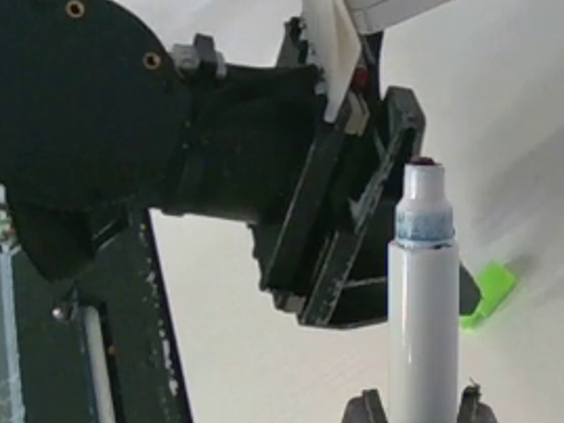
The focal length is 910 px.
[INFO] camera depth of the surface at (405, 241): 11.1 cm
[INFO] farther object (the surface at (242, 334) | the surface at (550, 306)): The surface at (242, 334)
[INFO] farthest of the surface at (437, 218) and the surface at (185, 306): The surface at (185, 306)
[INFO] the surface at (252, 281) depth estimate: 52.6 cm
